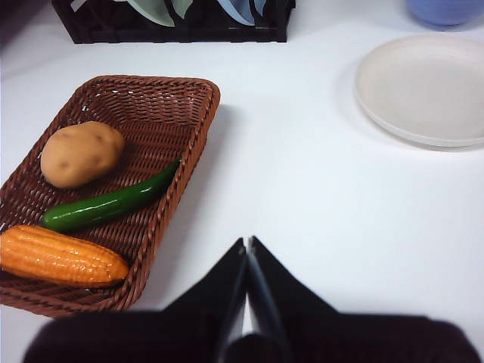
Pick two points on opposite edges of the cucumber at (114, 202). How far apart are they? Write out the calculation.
True span: about 2.6 cm
Edges: (110, 191), (119, 215)
Apparent span = sqrt((119 - 110)^2 + (215 - 191)^2) = 26 px
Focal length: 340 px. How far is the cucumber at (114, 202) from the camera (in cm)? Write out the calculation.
Distance = focal length * true span / apparent span = 340 * 2.6 / 26 = 34.0 cm
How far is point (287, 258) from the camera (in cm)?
33.0
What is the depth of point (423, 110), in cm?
41.4
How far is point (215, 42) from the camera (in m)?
0.570
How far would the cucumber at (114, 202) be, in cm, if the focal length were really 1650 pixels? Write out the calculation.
Distance = focal length * true span / apparent span = 1650 * 2.6 / 26 = 165.0 cm
